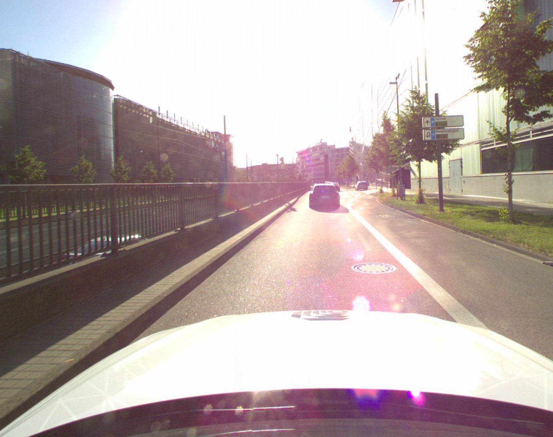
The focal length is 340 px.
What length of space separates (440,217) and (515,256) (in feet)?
20.8

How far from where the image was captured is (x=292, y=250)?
25.4 ft

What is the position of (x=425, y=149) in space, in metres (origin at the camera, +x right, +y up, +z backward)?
(8.85, 3.98, -19.15)

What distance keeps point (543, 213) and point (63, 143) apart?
241ft

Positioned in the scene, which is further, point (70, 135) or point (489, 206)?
point (70, 135)

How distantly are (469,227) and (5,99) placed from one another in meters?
68.0

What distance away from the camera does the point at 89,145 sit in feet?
236

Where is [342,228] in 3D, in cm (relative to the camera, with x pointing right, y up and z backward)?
(221, -31, -1125)

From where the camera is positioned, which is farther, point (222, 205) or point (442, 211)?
point (442, 211)

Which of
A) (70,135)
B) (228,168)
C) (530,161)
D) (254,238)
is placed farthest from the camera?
(70,135)

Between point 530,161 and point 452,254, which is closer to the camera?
point 452,254

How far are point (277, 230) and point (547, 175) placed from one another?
1378cm

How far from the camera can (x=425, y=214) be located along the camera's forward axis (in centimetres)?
1360

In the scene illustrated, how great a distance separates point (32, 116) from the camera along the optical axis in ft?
193

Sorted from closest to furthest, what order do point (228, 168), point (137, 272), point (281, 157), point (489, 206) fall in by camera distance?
point (137, 272)
point (489, 206)
point (281, 157)
point (228, 168)

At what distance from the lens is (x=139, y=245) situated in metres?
5.99

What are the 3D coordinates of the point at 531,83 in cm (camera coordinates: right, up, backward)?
(742, 384, -889)

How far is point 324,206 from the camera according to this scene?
20.8 m

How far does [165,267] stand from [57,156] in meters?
73.4

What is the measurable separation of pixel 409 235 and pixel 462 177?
63.5 feet

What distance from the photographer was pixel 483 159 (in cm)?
2156

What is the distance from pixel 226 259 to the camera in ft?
23.4

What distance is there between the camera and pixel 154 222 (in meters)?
6.52
